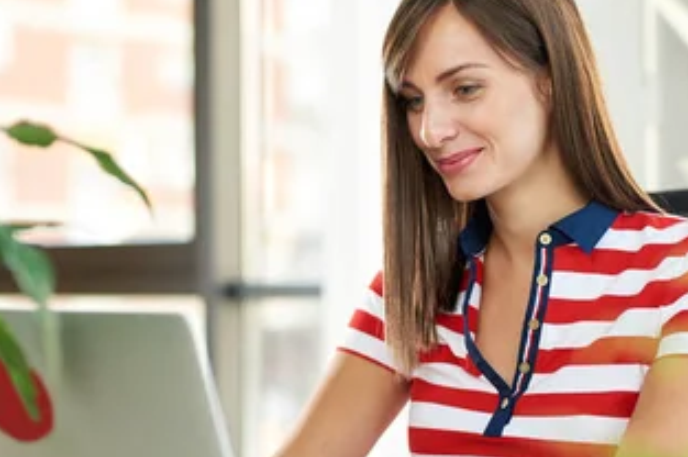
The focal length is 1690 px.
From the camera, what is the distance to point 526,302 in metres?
1.78

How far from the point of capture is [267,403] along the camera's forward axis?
133 inches

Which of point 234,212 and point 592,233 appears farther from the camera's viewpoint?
point 234,212

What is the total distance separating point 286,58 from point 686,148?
99cm

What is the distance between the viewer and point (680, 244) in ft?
5.58

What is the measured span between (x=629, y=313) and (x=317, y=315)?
159 cm

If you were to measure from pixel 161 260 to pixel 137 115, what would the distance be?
34cm

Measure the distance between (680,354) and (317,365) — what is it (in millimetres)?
1671

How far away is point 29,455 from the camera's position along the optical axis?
3.82ft

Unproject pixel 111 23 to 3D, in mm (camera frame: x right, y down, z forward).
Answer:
(-512, -451, 3718)

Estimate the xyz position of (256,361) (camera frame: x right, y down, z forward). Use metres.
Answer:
(-0.18, 0.27, 3.37)

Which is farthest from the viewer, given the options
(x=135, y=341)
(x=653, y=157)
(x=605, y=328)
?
(x=653, y=157)

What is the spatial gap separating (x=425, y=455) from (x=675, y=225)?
1.16 ft

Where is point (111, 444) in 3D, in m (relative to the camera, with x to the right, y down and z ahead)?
(-0.15, 0.14, 1.10)

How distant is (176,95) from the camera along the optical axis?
141 inches

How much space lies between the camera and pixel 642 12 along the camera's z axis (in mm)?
2647

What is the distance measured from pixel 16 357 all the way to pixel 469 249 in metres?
0.92

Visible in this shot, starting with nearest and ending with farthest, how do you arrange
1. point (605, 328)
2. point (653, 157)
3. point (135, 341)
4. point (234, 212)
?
point (135, 341), point (605, 328), point (653, 157), point (234, 212)

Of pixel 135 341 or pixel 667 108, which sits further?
pixel 667 108

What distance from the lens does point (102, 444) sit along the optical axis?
1.11 meters

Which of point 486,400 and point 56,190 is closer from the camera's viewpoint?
point 486,400

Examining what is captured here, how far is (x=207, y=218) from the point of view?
3.40 metres

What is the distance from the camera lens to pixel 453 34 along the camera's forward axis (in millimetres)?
1809
